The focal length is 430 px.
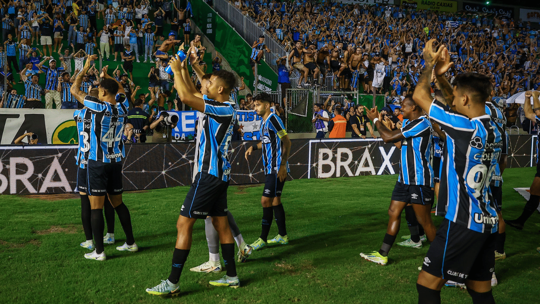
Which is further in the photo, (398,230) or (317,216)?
(317,216)

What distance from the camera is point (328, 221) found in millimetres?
7250

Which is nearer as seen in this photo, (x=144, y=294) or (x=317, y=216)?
(x=144, y=294)

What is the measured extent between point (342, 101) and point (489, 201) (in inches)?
574

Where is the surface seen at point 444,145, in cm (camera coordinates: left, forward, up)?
(-128, 316, 5)

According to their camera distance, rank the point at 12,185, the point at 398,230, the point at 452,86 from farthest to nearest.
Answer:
the point at 12,185 → the point at 398,230 → the point at 452,86

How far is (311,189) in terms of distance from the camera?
10.3 m

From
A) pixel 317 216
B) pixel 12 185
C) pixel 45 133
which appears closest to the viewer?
pixel 317 216

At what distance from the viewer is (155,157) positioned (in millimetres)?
10070

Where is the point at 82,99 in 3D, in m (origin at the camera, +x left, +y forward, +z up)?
(2.26, 5.21, 0.64)

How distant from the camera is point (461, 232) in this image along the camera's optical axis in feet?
9.68

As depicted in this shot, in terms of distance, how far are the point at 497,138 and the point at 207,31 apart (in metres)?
19.9

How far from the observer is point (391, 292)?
4332 mm

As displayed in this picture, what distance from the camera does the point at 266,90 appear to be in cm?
1680

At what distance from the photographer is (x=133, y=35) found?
17578 mm

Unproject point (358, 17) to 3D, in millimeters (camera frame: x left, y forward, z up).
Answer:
(-5562, 27016, 8390)

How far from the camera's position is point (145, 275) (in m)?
4.68

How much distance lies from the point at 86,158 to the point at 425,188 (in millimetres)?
4051

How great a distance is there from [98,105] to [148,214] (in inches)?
122

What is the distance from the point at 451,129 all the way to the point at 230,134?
82.5 inches

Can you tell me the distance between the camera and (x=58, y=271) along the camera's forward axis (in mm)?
4789

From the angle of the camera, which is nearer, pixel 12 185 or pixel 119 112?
pixel 119 112

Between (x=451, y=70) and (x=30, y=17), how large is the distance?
812 inches
